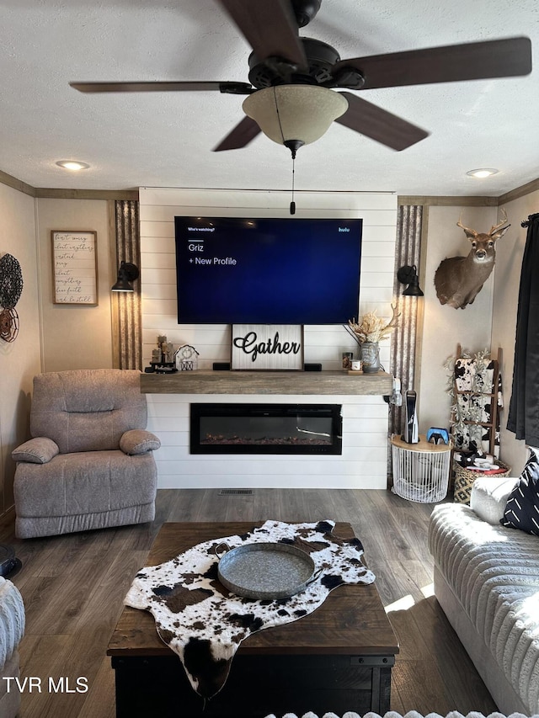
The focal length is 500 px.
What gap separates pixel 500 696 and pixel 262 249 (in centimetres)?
320

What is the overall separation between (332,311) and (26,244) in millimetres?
2557

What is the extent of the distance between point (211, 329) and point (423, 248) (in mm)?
1948

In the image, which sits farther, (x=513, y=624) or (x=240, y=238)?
(x=240, y=238)

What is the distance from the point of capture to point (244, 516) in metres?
3.77

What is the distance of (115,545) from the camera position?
10.9 ft

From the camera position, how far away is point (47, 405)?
3789 millimetres

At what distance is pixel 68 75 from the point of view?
6.56 ft

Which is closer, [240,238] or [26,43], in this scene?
[26,43]

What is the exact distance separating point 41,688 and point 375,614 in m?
1.44

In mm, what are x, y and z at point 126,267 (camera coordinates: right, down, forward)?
(-1197, -770, 4223)

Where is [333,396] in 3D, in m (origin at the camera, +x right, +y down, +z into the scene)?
(0.55, 0.32, 4.32)

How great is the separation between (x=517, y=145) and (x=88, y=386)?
3.31 metres

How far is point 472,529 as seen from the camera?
2480mm

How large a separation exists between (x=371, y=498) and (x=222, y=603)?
8.40 ft

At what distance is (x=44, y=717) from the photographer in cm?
197

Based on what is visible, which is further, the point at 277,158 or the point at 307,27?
the point at 277,158

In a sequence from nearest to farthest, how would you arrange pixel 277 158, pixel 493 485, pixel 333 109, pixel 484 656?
1. pixel 333 109
2. pixel 484 656
3. pixel 493 485
4. pixel 277 158

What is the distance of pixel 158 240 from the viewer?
4.19 m

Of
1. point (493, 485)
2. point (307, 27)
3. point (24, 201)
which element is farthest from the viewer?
point (24, 201)

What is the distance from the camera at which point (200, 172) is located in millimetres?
3600

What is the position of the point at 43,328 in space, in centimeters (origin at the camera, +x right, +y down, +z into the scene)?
(-197, -26, 438)

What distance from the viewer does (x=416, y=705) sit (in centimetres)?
202
